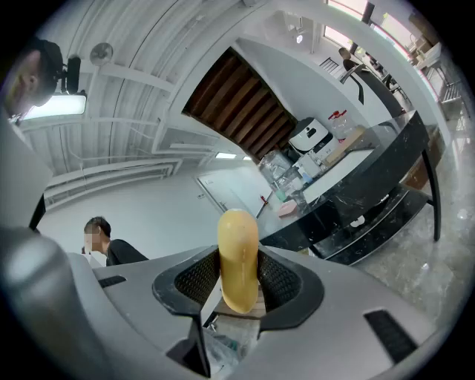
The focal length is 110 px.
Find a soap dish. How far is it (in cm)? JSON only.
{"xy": [283, 208], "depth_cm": 57.7}
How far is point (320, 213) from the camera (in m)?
0.38
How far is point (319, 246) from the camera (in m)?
0.74
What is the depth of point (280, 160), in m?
1.71
